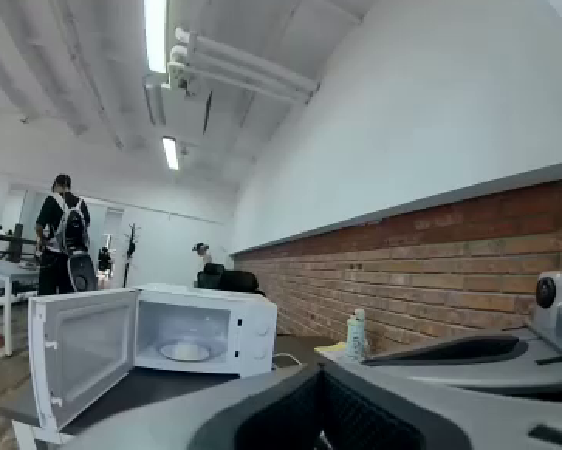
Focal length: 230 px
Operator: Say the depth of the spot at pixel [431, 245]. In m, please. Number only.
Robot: 0.803
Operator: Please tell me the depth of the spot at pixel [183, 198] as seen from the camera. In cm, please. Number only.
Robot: 510.0
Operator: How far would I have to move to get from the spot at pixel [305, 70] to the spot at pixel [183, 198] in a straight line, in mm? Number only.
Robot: 3856
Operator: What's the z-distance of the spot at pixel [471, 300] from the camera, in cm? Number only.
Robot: 59.3
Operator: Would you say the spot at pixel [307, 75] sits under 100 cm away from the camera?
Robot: No.
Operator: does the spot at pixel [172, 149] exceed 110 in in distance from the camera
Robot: Yes.
